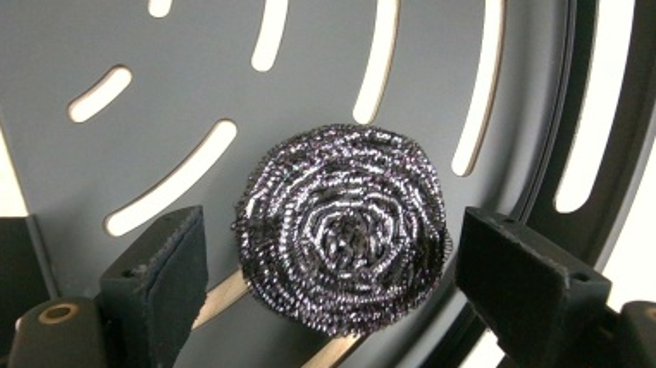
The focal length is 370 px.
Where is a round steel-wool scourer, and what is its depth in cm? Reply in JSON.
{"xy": [340, 227], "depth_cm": 9.2}
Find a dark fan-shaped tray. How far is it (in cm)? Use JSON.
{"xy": [47, 69], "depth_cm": 12.9}
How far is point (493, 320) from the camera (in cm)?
8.5
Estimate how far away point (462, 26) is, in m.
0.138
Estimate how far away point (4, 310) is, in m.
0.103
